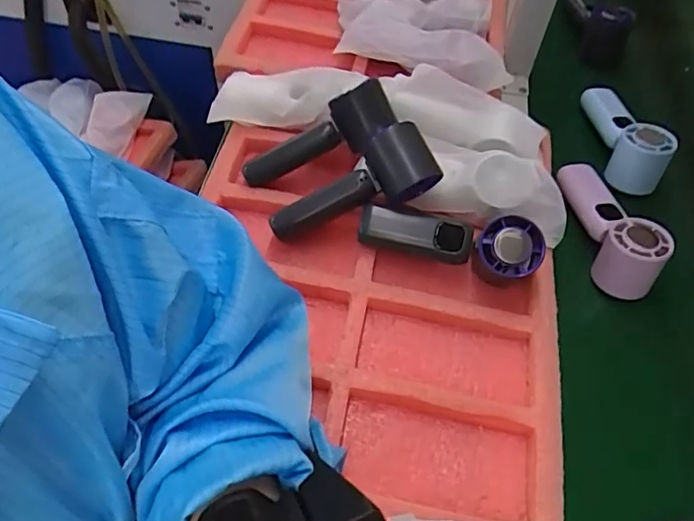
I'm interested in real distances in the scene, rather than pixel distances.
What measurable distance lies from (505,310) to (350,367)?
0.459 feet

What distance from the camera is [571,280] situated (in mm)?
542

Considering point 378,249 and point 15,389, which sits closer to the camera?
point 15,389

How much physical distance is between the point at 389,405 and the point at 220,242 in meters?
0.179

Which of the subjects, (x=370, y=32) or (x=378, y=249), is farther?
(x=370, y=32)

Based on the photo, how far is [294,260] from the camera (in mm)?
500

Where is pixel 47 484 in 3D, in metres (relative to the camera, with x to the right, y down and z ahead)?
(-0.139, 0.104, 0.260)

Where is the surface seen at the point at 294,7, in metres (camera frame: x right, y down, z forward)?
(-0.063, -0.306, 0.676)

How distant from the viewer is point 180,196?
0.369m

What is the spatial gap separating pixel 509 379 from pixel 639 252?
158 mm

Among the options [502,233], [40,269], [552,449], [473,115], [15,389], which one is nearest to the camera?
[15,389]

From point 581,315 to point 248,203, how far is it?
1.108 ft

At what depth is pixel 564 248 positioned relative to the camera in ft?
1.826

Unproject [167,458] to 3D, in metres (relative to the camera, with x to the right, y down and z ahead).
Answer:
(-0.098, 0.107, 0.303)

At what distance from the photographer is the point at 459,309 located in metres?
0.468

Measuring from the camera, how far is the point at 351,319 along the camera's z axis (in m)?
0.454

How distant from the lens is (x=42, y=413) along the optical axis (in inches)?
9.29

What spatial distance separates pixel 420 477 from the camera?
0.404 metres

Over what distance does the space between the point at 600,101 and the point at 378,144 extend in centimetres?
27.4

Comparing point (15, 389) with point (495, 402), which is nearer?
point (15, 389)

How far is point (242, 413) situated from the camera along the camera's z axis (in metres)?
0.311

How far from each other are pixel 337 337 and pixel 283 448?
15.7 cm

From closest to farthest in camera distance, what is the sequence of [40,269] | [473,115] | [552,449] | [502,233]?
[40,269]
[552,449]
[502,233]
[473,115]
